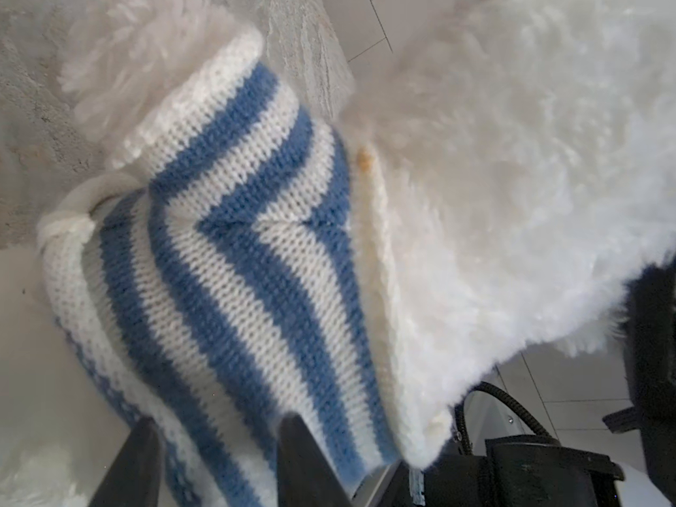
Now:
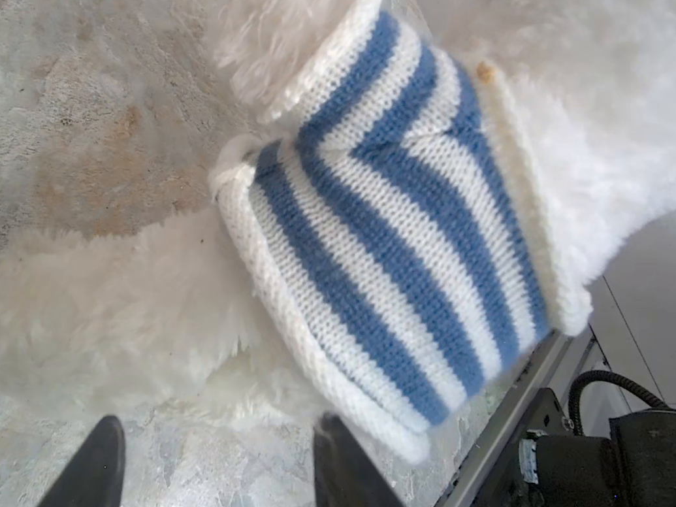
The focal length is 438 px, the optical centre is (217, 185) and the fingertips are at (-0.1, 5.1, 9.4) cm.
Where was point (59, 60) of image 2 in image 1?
out of view
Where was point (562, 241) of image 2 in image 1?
[411, 373]
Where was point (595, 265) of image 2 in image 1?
[454, 393]
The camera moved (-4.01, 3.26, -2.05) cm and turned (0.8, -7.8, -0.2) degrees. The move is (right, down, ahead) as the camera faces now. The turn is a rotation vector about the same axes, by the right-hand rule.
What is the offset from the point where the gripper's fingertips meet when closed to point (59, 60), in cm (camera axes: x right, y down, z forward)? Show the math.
Same point in image 1: out of view, so can't triangulate
Depth ~ 27.3 cm
Right of the camera ~ -9.8 cm
Down from the camera ~ -7.3 cm
From the fingertips = (right, down, depth) - fingertips = (-9.8, -7.3, 27.3) - (-0.1, 5.1, 9.4) = (-9.7, -12.4, 17.9) cm
Is that point where the fingertips would close? no
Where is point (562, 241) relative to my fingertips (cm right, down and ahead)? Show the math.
Same point in image 1: (411, 373)
Lens distortion: small
Without the rotation = (411, 373) rotated by (-0.8, 7.8, 0.2) degrees = (488, 396)
Parallax in y = 396 - 241 = 155 px
Pixels from centre = 396 - 185 = 211 px
Depth = (focal length * move down - pixels from centre * move ahead) / parallax = (438 * 3.26 - 211 * (-2.05)) / 155 = (1427.88 - (-432.55)) / 155 = 1860.43 / 155 = 12.0 cm
Right of the camera = (x - centre x) * depth / focal length = (562 - 217) * 12.0 / 438 = 9.5 cm
Down from the camera = (y - centre y) * depth / focal length = (241 - 185) * 12.0 / 438 = 1.5 cm
From the fingertips = (right, down, depth) - fingertips = (9.5, 1.5, 12.0) - (-0.1, 5.1, 9.4) = (9.6, -3.6, 2.6) cm
Is that point where the fingertips would close? no
